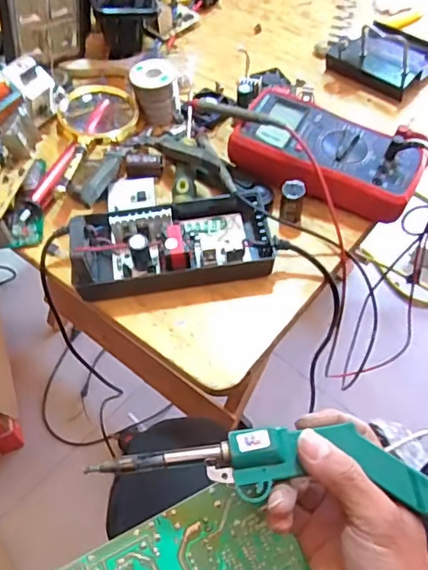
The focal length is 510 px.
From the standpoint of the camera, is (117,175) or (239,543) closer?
(239,543)

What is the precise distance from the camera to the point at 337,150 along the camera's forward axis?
49.4 centimetres

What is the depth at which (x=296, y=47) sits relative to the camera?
67.5 cm

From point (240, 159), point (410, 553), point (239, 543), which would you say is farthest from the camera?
point (240, 159)

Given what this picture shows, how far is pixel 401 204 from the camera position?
475 mm

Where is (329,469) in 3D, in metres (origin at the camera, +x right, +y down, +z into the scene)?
(0.070, 0.111, 0.304)

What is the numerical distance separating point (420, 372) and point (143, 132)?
0.75 metres

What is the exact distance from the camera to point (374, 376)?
1052mm

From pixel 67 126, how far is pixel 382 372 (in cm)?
78.8

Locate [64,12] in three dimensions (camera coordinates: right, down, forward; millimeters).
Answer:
(-184, -333, 628)

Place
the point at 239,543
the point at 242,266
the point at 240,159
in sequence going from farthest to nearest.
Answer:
the point at 240,159
the point at 242,266
the point at 239,543

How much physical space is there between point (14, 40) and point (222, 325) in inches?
17.07

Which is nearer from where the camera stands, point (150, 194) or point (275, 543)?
point (275, 543)

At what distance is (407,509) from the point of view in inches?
12.18

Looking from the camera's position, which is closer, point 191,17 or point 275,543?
point 275,543

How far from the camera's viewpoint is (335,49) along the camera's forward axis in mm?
620

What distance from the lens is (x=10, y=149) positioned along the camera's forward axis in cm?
51.3

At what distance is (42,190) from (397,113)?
0.40m

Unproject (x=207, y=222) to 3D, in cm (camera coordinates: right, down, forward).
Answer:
(-0.6, -6.0, 48.8)

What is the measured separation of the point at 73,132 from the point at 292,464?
42.5 cm

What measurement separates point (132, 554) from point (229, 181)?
330 millimetres

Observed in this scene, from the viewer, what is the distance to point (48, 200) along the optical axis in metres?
0.52

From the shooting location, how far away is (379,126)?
1.950 ft
